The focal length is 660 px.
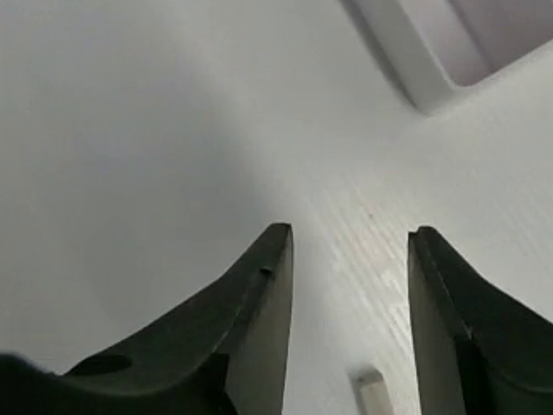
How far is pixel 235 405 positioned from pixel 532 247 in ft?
0.89

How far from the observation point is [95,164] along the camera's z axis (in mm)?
330

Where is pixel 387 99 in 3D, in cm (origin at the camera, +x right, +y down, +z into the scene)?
(5.6, -5.5, 32.7)

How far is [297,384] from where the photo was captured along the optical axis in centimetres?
32.4

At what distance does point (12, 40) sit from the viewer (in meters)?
0.33

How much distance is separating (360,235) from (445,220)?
0.04 m

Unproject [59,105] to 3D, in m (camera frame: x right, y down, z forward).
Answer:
(-0.105, -0.050, 0.332)

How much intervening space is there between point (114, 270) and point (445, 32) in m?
0.20

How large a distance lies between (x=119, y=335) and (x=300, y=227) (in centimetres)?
9.9

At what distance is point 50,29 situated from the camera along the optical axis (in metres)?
0.33

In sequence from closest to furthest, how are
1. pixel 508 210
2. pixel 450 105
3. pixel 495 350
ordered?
1. pixel 495 350
2. pixel 450 105
3. pixel 508 210

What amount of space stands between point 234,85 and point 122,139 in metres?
0.06

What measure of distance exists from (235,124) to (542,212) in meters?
0.16

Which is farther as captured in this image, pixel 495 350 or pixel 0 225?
pixel 0 225

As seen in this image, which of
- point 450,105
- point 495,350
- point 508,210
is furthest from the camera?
point 508,210

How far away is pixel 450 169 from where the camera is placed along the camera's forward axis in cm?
32.5

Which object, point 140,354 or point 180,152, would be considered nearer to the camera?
point 140,354

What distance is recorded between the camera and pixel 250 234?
1.073 feet

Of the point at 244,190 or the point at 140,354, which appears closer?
the point at 140,354

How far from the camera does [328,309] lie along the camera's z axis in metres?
0.33

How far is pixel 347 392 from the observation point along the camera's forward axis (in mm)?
324

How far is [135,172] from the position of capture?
33.0 cm

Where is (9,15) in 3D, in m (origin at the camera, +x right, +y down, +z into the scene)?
(-0.132, -0.095, 0.334)
